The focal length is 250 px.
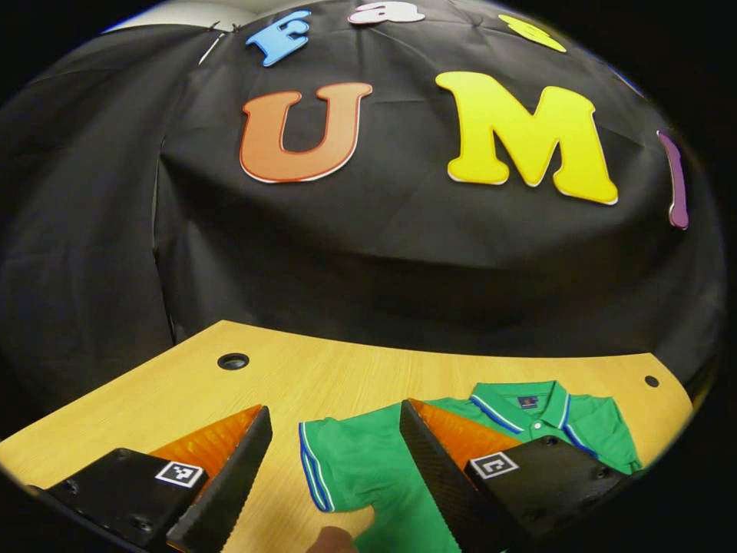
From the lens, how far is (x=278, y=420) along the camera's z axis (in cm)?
21.9

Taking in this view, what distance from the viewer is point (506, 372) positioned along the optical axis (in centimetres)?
32.2

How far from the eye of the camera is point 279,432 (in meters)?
0.201

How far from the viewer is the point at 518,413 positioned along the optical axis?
0.721 ft

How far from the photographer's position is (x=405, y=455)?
0.183 meters

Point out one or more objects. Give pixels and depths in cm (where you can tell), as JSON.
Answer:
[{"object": "collar", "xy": [522, 399], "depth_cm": 24.8}, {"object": "wooden table", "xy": [169, 399]}, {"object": "green polo shirt", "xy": [384, 461]}]
